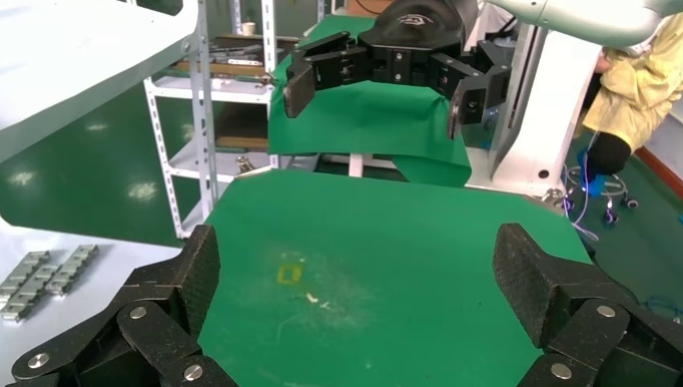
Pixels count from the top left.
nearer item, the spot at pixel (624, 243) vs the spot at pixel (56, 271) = the spot at pixel (56, 271)
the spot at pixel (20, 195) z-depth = 2190 millimetres
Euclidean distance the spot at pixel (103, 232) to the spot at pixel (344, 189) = 1652 millimetres
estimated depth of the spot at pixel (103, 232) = 2011 millimetres
